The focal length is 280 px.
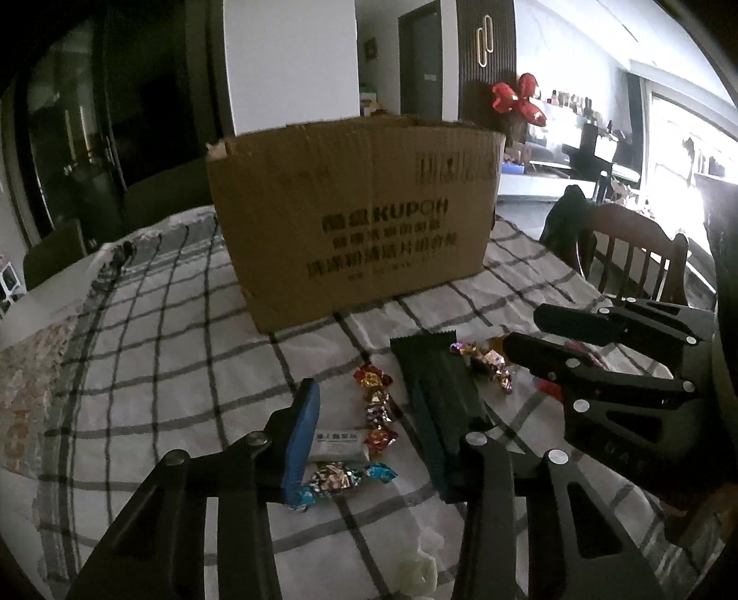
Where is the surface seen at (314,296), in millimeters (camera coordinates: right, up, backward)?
(-40, 14, -220)

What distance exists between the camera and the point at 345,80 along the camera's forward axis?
965 millimetres

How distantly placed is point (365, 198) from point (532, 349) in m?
0.14

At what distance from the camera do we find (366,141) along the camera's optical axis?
0.502ft

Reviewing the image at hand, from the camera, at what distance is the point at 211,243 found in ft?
1.23

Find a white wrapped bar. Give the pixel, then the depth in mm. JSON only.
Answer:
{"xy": [336, 444], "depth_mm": 151}

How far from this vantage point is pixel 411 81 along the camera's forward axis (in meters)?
2.33

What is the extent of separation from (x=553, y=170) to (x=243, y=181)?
3.22m

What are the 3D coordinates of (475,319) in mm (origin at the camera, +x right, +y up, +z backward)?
(95, -5, -234)

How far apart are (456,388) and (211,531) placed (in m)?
0.18

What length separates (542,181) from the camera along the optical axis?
204.6 cm

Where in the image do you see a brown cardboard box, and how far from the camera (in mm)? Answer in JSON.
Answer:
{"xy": [355, 213], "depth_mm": 184}

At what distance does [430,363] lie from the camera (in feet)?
0.63

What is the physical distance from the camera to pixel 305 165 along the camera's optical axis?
0.494ft

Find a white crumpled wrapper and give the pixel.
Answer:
(417, 574)

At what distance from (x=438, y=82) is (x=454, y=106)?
436 millimetres

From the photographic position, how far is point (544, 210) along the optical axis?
2.25 metres

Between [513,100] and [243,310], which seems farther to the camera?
[513,100]

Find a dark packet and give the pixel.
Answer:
(438, 387)

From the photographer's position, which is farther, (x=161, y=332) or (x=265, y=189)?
(x=161, y=332)

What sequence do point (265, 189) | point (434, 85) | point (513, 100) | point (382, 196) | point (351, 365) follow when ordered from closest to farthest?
point (265, 189) → point (382, 196) → point (351, 365) → point (513, 100) → point (434, 85)
